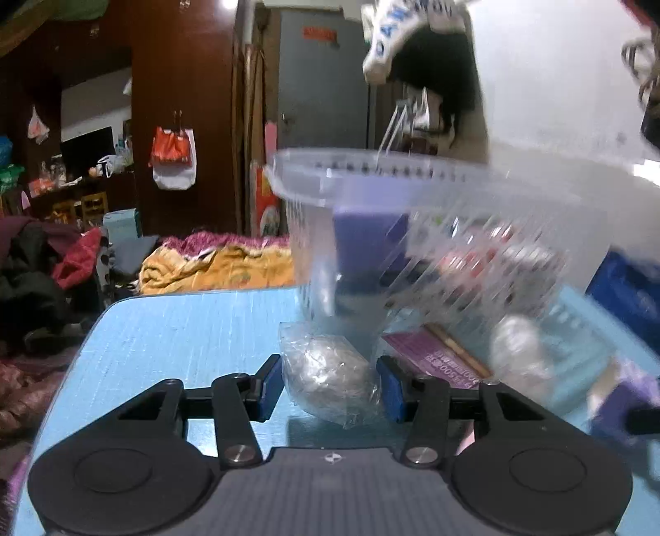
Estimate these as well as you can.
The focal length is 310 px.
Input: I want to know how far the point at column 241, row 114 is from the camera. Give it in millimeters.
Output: 1996mm
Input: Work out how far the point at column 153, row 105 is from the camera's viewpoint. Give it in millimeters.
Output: 1616mm
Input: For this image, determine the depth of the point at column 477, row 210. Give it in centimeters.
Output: 15.3cm
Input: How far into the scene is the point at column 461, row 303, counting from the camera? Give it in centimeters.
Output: 19.7cm
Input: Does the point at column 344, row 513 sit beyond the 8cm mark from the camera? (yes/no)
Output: No
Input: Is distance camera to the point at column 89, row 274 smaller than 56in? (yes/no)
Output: Yes
